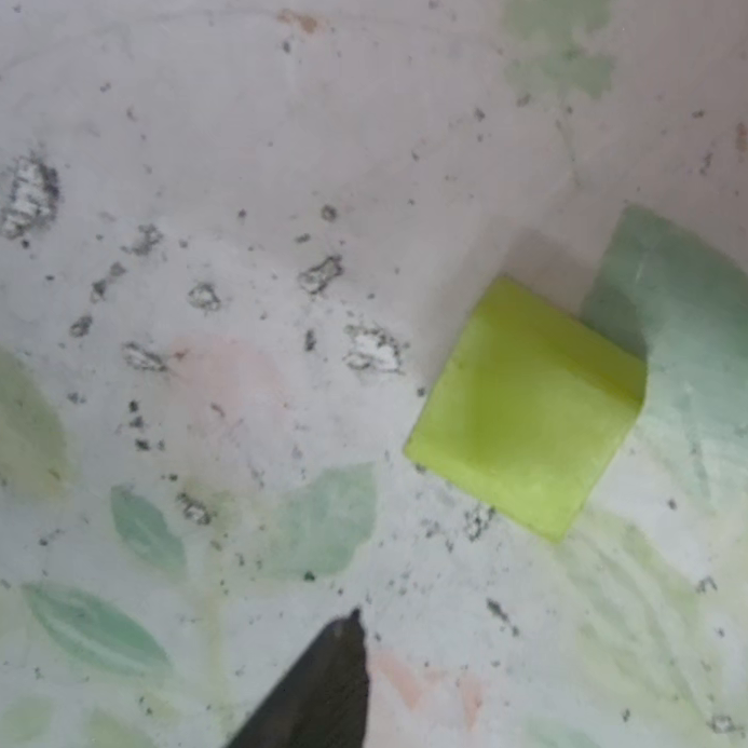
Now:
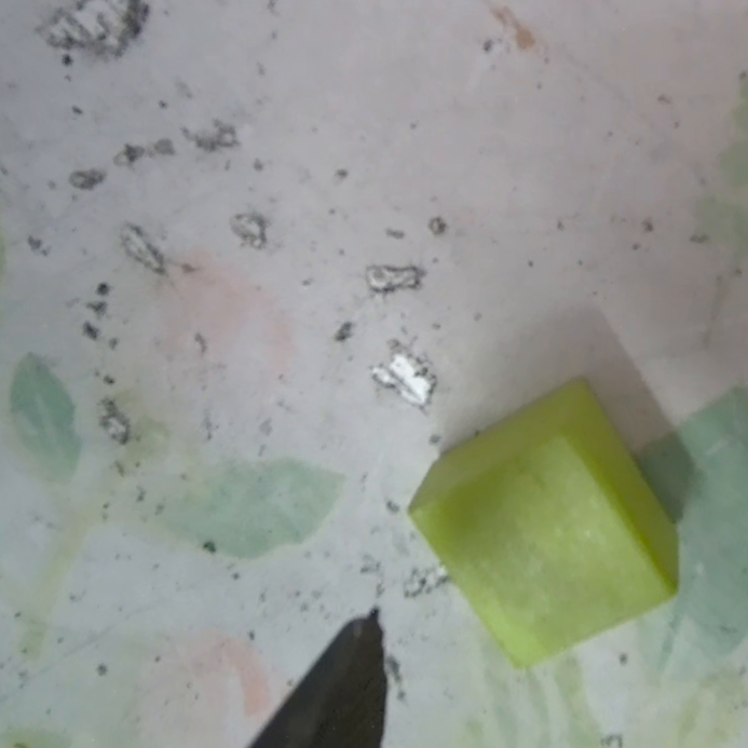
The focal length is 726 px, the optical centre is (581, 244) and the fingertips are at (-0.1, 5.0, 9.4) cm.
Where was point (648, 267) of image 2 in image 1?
[499, 149]
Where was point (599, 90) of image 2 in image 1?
[383, 28]
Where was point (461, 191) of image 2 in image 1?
[330, 175]
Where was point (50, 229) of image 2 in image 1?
[77, 380]
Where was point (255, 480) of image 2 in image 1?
[311, 502]
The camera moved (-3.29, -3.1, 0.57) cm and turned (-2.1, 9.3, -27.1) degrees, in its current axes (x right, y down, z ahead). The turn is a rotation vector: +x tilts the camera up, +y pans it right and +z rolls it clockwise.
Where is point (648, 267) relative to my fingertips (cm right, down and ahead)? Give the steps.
Match in image 1: (499, 149)
Lens distortion: small
With the camera's turn undone = (499, 149) rotated by (2.1, -9.3, 27.1) degrees = (441, 64)
Disparity in x = 441 - 648 = -207 px
Pixels from centre = 441 - 581 = -140 px
Depth = (focal length × move right - pixels from centre × move ahead) / disparity = (726 × (-3.29) - (-140) × 0.57) / (-207) = (-2388.54 - (-79.8)) / (-207) = -2308.74 / (-207) = 11.2 cm
Right of the camera = (x - centre x) × depth / focal length = (648 - 581) × 11.2 / 726 = 1.0 cm
Down from the camera = (y - centre y) × depth / focal length = (267 - 244) × 11.2 / 726 = 0.4 cm
From the fingertips = (right, down, depth) - fingertips = (1.0, 0.4, 11.2) - (-0.1, 5.0, 9.4) = (1.1, -4.6, 1.8) cm
Between the fingers? no
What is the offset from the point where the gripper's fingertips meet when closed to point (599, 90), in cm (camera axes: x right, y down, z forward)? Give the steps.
Match in image 1: (383, 28)
Lens distortion: small
With the camera's turn undone = (383, 28) rotated by (2.1, -9.3, 27.1) degrees = (388, -111)
Disparity in x = 388 - 599 = -211 px
Pixels from centre = 388 - 581 = -193 px
Depth = (focal length × move right - pixels from centre × move ahead) / disparity = (726 × (-3.29) - (-193) × 0.57) / (-211) = (-2388.54 - (-110.01)) / (-211) = -2278.53 / (-211) = 10.8 cm
Right of the camera ≈ 0.3 cm
Down from the camera ≈ -2.1 cm
From the fingertips = (right, down, depth) - fingertips = (0.3, -2.1, 10.8) - (-0.1, 5.0, 9.4) = (0.4, -7.1, 1.4) cm
Between the fingers? no
